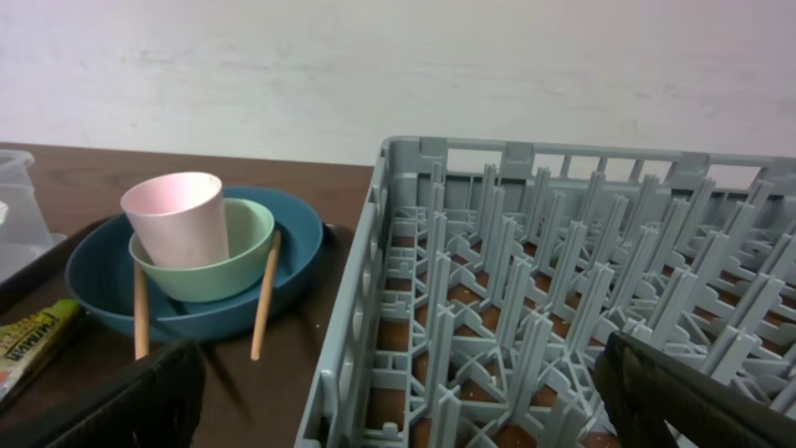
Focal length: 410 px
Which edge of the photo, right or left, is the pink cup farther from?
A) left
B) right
B
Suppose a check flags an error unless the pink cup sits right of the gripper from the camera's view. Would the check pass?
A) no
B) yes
A
